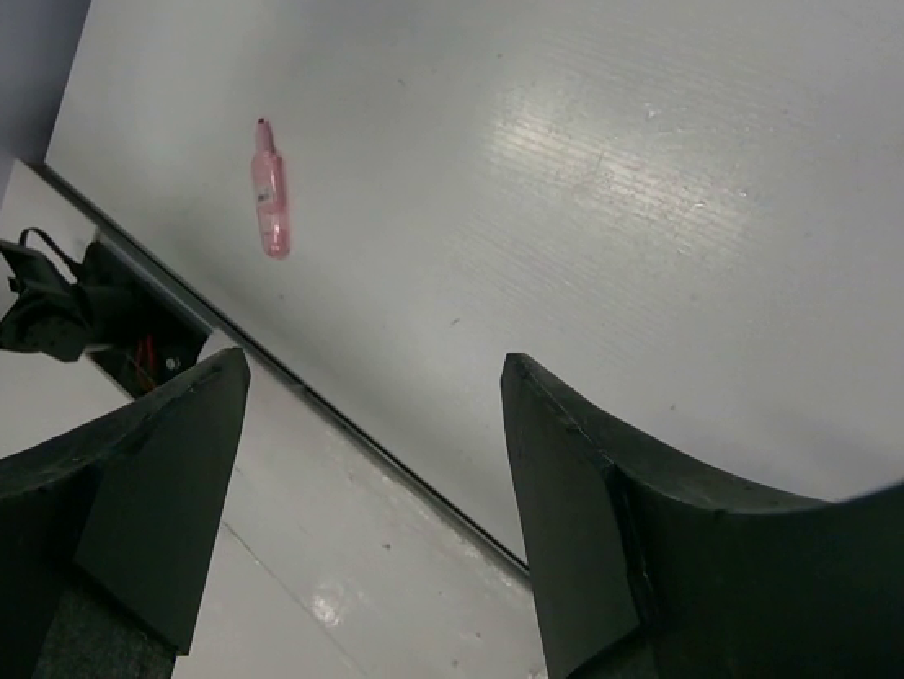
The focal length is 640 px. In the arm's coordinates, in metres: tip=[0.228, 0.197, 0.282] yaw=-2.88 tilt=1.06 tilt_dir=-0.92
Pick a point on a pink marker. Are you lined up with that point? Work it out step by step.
Pink marker: at (268, 165)
Where the gripper would land if lowered straight down: (646, 342)
Gap right in the image ≈ -0.291 m
Gap up in the image ≈ 0.140 m
Image right, in the arm's axes = (cos(yaw), sin(yaw)) = (cos(-2.88), sin(-2.88)) = (-0.966, -0.259)
Image up, in the arm's axes = (-sin(yaw), cos(yaw)) = (0.259, -0.966)
Move = gap right × image right + gap up × image up = -0.291 × (-0.966, -0.259) + 0.140 × (0.259, -0.966) = (0.317, -0.060) m
Goal = tip + move = (0.228, 0.197) + (0.317, -0.060) = (0.545, 0.137) m
Length of the move = √(0.317² + (-0.060)²) = 0.323 m
Lined up (within 0.02 m)? 0.323 ≥ 0.02, so no
